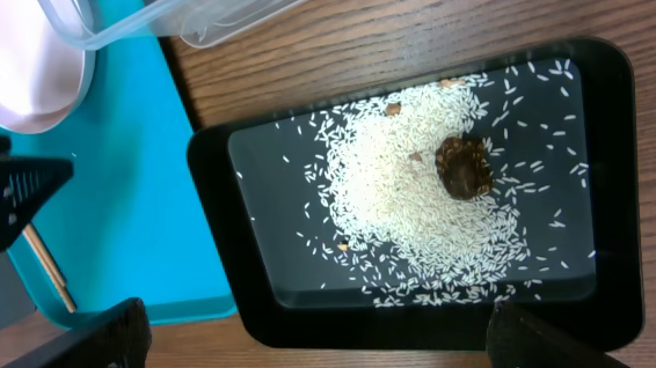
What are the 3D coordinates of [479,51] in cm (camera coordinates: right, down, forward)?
(9.4, -8.3, 23.6)

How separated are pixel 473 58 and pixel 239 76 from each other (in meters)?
0.167

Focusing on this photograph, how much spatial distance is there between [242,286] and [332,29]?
0.695ft

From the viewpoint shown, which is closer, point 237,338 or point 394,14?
point 394,14

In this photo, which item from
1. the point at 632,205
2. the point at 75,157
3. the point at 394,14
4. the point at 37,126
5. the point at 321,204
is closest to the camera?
the point at 632,205

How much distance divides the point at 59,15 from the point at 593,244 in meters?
0.347

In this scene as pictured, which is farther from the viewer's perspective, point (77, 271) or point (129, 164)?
point (77, 271)

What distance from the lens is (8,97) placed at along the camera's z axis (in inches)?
13.56

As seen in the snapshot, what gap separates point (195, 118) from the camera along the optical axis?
1.017 feet

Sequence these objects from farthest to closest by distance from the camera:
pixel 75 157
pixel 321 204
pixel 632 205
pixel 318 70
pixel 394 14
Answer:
pixel 75 157, pixel 321 204, pixel 318 70, pixel 394 14, pixel 632 205

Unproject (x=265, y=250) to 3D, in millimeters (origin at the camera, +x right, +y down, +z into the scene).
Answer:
(-54, 58, 327)

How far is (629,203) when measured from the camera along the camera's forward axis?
0.674 feet

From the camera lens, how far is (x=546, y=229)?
0.255 m

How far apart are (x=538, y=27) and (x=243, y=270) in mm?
271

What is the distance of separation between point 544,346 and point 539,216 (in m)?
0.206

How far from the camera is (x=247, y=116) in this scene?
29.6 centimetres

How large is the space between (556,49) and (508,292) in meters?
0.167

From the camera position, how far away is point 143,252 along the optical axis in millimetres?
372

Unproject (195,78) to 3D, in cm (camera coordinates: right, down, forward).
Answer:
(-10.7, -8.5, 29.8)

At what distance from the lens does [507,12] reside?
0.740ft

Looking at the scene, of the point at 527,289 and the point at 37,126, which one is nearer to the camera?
the point at 527,289

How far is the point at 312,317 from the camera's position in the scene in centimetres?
32.8

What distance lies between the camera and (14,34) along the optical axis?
1.071ft
